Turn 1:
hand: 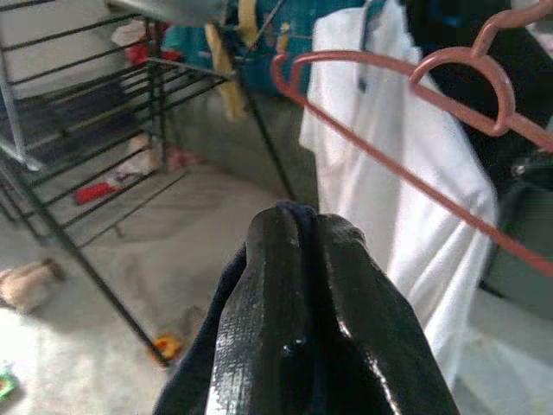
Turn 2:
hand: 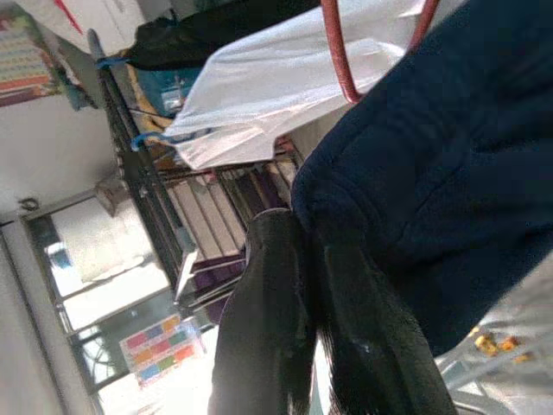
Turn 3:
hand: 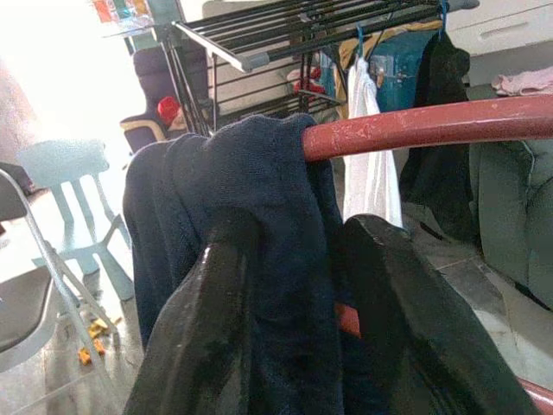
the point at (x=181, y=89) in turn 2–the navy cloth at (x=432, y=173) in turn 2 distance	121 cm
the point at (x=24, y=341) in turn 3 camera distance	75 cm
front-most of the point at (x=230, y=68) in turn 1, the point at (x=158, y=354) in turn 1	The point at (x=158, y=354) in turn 1
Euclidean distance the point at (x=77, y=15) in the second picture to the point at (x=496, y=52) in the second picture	118 cm
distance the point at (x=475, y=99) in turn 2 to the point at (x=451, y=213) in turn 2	3 cm
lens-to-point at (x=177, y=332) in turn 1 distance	92 cm
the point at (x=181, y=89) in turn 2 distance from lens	119 cm
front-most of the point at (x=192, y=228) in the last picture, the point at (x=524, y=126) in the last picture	The point at (x=524, y=126) in the last picture
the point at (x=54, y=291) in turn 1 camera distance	104 cm
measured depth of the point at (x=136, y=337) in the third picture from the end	92 cm
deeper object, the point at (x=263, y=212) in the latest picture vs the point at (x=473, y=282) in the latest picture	The point at (x=473, y=282) in the latest picture
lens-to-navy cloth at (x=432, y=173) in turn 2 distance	10 cm
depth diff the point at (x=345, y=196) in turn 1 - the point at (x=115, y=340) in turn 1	-48 cm
